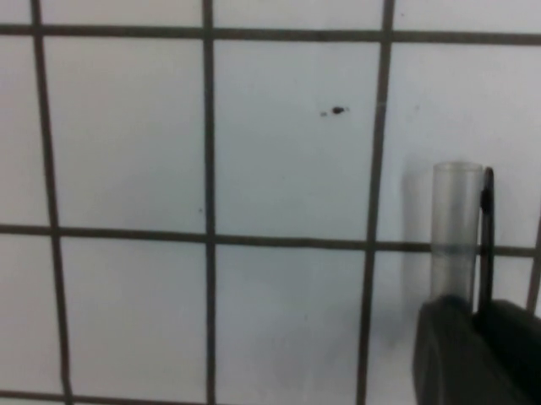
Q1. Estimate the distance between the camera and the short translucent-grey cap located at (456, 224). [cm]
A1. about 16.2 cm

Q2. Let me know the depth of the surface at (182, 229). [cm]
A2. about 16.3 cm

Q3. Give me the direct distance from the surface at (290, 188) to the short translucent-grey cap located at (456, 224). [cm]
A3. about 5.4 cm

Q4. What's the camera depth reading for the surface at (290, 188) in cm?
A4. about 15.5 cm

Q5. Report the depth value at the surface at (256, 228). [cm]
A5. about 15.9 cm

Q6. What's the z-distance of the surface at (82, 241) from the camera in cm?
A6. about 16.8 cm

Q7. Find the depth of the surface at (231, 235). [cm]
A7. about 16.1 cm

